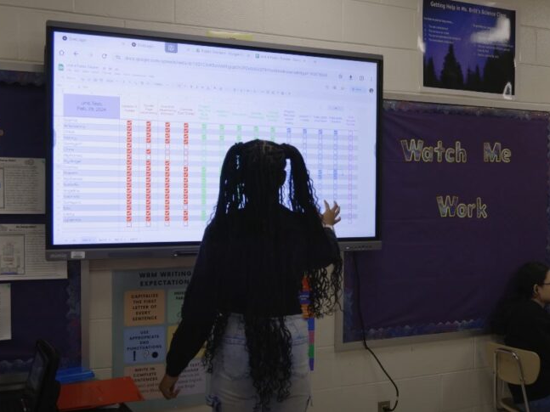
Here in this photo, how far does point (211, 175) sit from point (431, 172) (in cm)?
112

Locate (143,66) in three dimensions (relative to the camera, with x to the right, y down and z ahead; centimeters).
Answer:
(-49, -52, 214)

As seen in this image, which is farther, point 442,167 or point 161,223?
point 442,167

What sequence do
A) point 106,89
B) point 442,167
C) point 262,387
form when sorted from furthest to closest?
1. point 442,167
2. point 106,89
3. point 262,387

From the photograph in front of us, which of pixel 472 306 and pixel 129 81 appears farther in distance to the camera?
pixel 472 306

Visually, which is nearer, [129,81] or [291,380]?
[291,380]

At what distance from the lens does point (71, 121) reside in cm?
205

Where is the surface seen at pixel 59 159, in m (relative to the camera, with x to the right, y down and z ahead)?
(-0.76, -0.17, 2.04)

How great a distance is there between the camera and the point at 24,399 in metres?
1.78

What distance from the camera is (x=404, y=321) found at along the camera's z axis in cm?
269

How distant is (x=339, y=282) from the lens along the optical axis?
80.5 inches

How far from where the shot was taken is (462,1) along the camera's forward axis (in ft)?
9.24

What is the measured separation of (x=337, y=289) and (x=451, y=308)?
1047 millimetres

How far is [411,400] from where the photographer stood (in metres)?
2.74

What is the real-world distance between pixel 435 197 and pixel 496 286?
604 mm

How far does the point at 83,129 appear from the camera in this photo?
2070mm

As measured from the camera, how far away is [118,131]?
2116 millimetres

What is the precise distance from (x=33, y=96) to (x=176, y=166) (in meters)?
0.57

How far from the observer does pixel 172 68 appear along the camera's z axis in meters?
2.18

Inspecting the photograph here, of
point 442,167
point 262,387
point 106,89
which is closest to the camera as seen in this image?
point 262,387

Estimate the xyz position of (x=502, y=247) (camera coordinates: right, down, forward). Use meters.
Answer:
(1.19, 0.22, 2.88)

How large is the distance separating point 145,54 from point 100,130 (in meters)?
0.33

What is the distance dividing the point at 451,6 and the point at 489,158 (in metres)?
0.79
